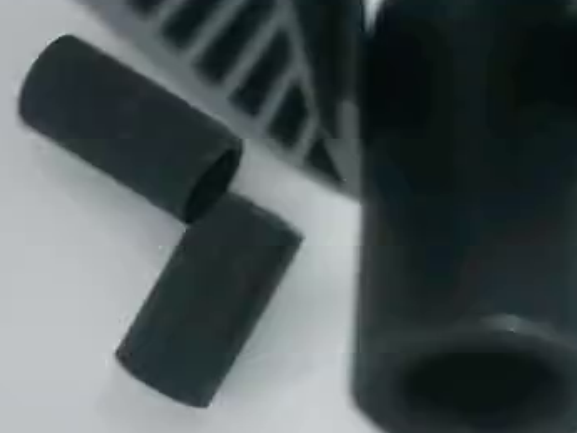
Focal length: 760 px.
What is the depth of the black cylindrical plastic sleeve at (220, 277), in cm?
22.4
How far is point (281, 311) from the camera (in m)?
0.260
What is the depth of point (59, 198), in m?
0.266
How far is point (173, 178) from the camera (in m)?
0.227
